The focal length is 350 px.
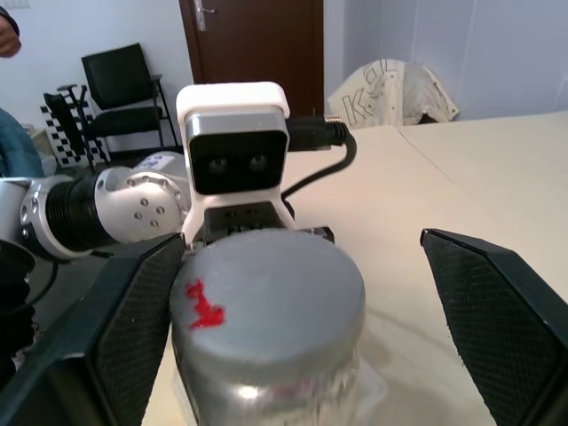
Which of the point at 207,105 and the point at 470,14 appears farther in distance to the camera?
the point at 470,14

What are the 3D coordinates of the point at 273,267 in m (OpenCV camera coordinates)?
(-0.001, 0.014, 0.088)

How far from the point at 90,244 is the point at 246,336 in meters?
0.245

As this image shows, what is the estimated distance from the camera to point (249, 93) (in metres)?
0.147

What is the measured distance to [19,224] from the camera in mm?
264

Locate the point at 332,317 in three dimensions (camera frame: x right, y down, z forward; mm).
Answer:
(12, 23, 77)

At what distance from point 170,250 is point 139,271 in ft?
0.047

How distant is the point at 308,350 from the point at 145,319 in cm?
3.3

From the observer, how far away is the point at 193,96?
142 mm

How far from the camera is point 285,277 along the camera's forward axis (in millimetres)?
86

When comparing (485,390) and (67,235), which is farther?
(67,235)

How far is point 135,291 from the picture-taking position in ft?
0.219

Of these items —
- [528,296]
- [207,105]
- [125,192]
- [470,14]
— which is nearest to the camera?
[528,296]

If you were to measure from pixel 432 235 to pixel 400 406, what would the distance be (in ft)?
0.631

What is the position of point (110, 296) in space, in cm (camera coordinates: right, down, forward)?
(-3.0, 1.5, 6.2)

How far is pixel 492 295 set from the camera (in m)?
0.071

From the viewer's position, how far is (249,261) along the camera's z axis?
91 mm

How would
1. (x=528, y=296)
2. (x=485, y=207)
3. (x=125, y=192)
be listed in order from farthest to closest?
1. (x=485, y=207)
2. (x=125, y=192)
3. (x=528, y=296)

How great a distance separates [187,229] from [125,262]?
109mm

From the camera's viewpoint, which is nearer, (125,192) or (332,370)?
(332,370)

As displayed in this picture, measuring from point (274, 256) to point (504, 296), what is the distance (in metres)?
0.052

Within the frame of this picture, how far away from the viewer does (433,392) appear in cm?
24.1

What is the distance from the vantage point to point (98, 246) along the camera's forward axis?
27.6 centimetres
